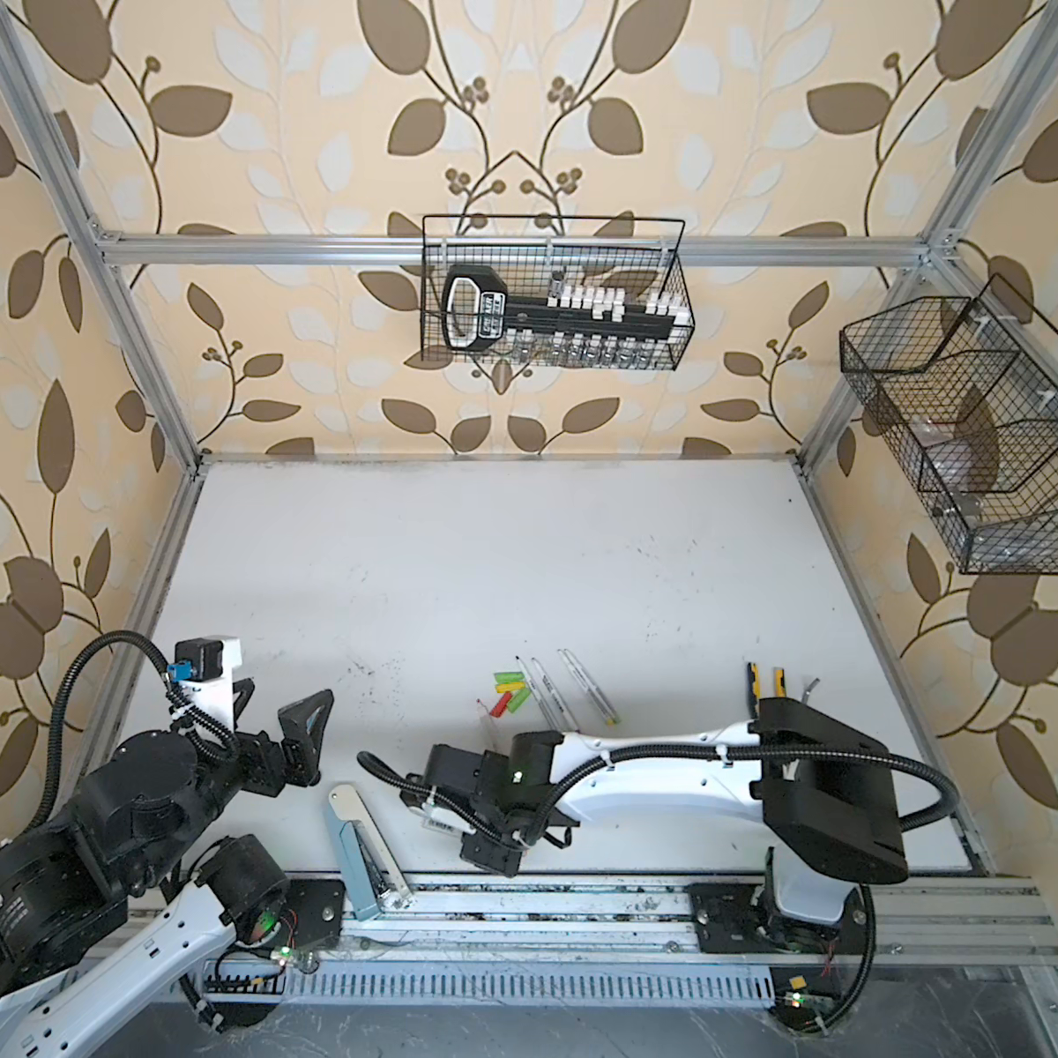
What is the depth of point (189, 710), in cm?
51.4
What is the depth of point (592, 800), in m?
0.540
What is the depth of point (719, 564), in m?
1.096
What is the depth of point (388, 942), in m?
0.737
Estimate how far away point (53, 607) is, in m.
0.898
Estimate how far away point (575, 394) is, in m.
1.165
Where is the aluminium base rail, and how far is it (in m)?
(401, 940), 0.737 m
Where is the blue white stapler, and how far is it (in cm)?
(376, 883), 75.3 cm
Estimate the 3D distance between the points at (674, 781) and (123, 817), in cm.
39.0
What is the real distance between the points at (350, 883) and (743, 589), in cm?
72.5
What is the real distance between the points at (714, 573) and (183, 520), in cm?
94.0
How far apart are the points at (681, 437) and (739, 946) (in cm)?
83.5
